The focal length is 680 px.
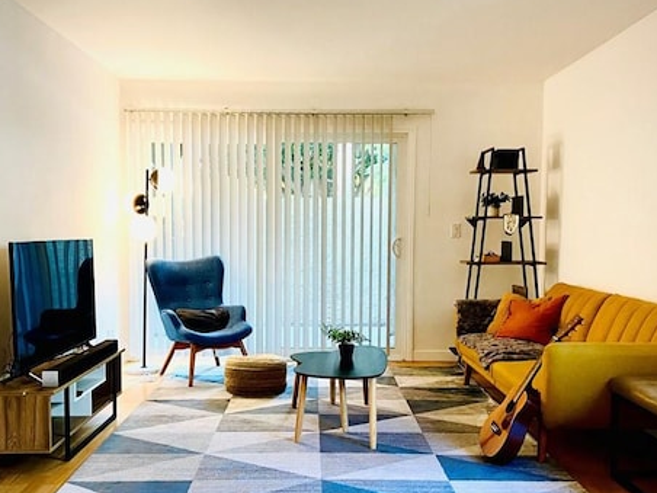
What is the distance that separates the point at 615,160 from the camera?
465cm

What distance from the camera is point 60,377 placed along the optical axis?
3440 millimetres

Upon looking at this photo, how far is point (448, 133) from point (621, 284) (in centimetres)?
231

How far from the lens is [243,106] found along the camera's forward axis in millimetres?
6223

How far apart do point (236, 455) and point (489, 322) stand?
2555 millimetres

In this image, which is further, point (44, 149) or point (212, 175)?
point (212, 175)

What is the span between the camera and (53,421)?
3.46 meters

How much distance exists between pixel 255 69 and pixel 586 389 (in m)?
3.68

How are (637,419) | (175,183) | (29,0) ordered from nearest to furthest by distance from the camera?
(637,419) → (29,0) → (175,183)

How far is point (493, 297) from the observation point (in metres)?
6.25

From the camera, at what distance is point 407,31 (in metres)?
4.55

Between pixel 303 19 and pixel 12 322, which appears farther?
pixel 303 19

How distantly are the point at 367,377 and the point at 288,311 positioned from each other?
2.64 meters

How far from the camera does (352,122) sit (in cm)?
620

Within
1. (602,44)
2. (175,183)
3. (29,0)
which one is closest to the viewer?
(29,0)

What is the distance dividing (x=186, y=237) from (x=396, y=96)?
7.47 feet

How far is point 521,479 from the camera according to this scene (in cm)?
329

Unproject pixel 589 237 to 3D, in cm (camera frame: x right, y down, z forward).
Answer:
(194, -6, 510)

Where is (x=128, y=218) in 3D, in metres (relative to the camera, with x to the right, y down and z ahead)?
(-1.82, -0.25, 6.24)

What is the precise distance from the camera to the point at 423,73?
5774mm

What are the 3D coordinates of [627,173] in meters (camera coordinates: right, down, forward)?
(1.93, -0.47, 4.47)

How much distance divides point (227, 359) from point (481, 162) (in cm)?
277
